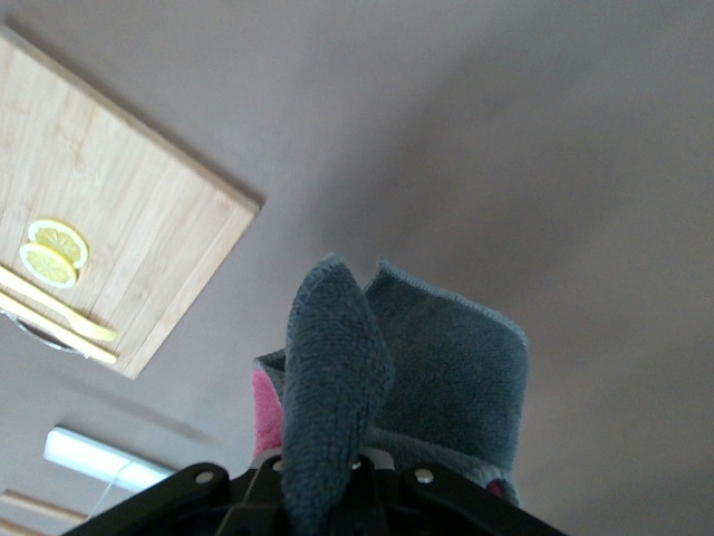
Operator: Distance of the spot at (544, 98) from the lens, in cm? A rough figure will do.
Robot: around 32 centimeters
Operator: Need the farther of the spot at (366, 59) and the spot at (642, 463) from the camera.
Robot: the spot at (642, 463)
Operator: How far from the camera would you say the spot at (426, 93) is, in cm? A rough figure will do.
Robot: around 33 centimeters
Operator: Could you estimate how far the spot at (65, 491) is from the camera, in cm? A rough figure will do.
Robot: around 83 centimeters
Operator: Out of the spot at (150, 436) and the spot at (588, 51), which one is the farther away?
Robot: the spot at (150, 436)
Operator: What's the straight distance from the spot at (642, 463) over to the spot at (544, 98), in cm? A rough figure will do.
Robot: around 50 centimeters
